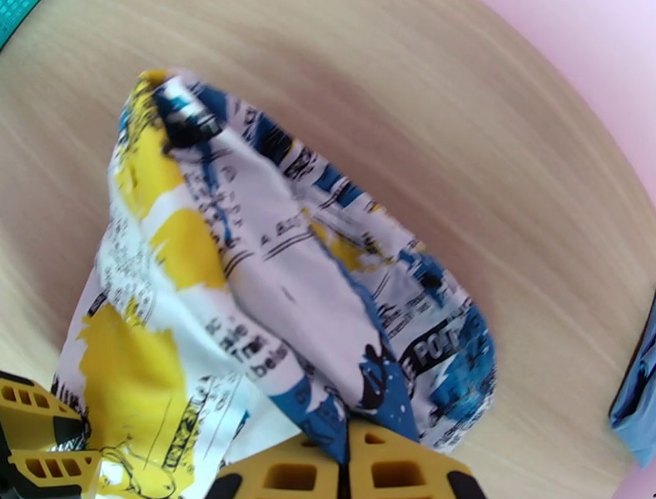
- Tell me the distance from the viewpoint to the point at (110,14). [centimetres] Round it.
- 18 cm
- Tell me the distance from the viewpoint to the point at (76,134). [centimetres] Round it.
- 18 cm
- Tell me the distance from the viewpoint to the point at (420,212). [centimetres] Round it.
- 21 cm
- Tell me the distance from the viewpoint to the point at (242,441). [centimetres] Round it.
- 14 cm
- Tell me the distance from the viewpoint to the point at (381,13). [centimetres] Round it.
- 21 cm
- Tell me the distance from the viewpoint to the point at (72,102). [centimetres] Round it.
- 18 cm
